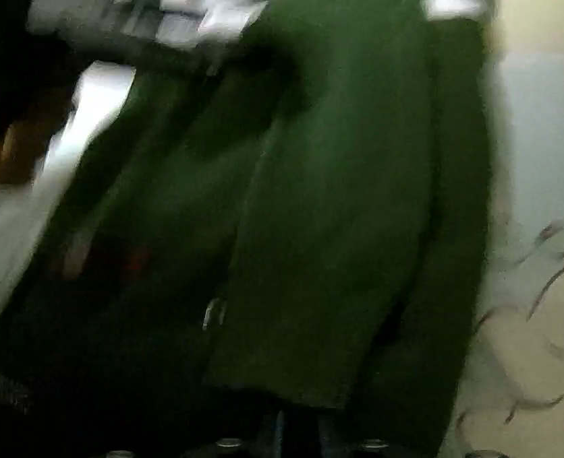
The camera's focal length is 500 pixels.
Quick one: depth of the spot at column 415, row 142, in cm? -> approximately 22.1 centimetres
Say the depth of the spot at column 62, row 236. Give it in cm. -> approximately 27.0 centimetres
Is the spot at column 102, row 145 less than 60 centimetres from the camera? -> yes
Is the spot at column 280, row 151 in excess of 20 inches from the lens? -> no
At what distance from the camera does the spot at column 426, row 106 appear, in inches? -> approximately 9.1 inches
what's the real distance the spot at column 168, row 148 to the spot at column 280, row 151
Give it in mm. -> approximately 74 millimetres
